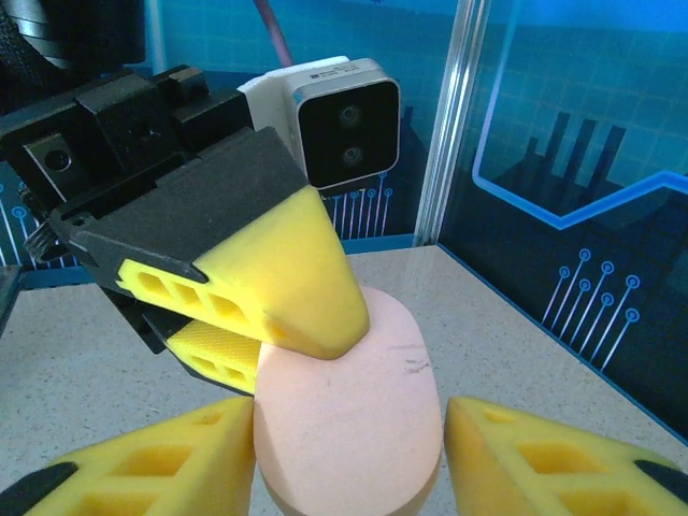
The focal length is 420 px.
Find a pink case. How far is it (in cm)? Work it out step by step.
Position in the image: (349, 430)
Endpoints: (255, 400), (439, 400)
Size in the image = 439 − 255 = 184 px
Real size ≈ 3.8 cm
Depth = focal length × real size ÷ size in the image = 420 × 3.8 ÷ 184 = 8.7 cm
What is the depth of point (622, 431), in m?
0.474
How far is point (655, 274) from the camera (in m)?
0.503
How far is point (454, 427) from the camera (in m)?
0.086
